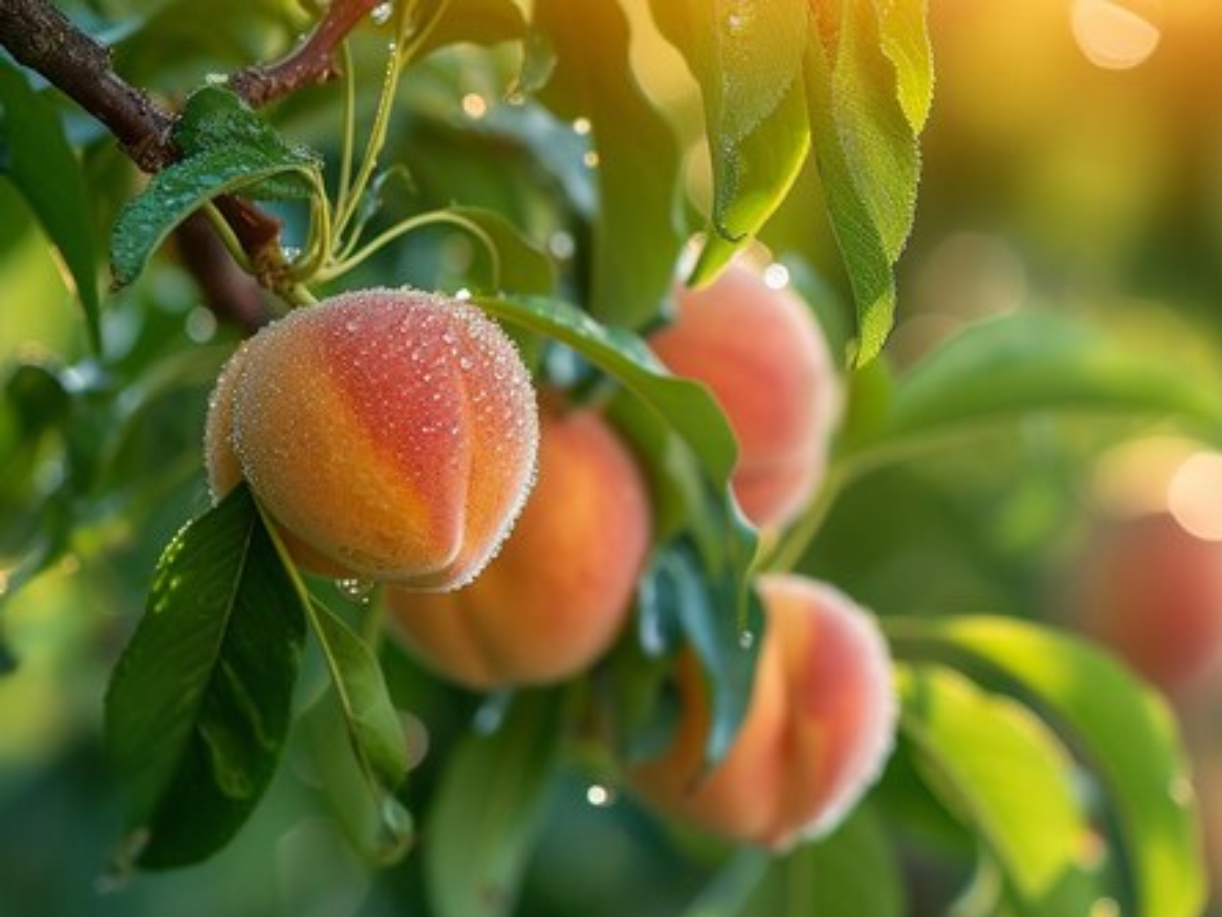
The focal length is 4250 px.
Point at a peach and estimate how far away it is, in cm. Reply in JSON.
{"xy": [380, 435], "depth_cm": 87.3}
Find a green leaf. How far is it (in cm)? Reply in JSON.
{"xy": [204, 685], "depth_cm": 92.0}
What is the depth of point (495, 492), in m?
0.89
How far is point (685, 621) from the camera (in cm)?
104.6
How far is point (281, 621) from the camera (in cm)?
90.9
